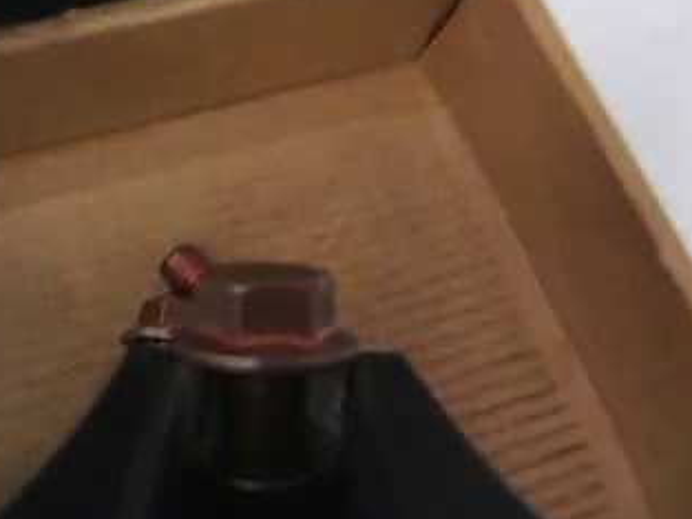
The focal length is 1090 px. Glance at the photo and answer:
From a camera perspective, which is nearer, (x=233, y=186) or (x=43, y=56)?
(x=43, y=56)

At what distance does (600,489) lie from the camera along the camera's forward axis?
236mm

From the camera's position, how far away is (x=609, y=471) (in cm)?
23.8

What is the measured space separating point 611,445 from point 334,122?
9.1 cm

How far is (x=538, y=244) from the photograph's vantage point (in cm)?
24.5

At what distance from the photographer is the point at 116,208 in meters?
0.23

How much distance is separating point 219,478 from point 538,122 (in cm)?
14.4

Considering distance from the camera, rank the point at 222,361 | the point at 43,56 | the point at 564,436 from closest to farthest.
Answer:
the point at 222,361, the point at 43,56, the point at 564,436

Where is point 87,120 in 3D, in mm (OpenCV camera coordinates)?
(-55, -30, 229)

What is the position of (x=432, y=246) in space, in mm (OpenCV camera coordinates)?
(19, -3, 247)

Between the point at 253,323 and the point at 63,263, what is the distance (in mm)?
126

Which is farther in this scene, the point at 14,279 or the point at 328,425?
the point at 14,279

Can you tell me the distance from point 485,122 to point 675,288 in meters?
0.06

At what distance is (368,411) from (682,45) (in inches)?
8.48

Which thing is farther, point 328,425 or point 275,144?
point 275,144

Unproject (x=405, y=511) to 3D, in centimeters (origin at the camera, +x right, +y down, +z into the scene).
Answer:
(0.4, 1.9, 8.7)

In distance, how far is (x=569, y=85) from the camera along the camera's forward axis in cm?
22.2

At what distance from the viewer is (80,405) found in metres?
0.22

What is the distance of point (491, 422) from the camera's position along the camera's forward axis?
236mm

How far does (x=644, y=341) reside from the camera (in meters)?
0.23

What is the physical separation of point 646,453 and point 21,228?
13.6cm

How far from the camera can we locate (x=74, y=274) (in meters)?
0.23

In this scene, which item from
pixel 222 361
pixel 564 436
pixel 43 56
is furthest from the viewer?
pixel 564 436
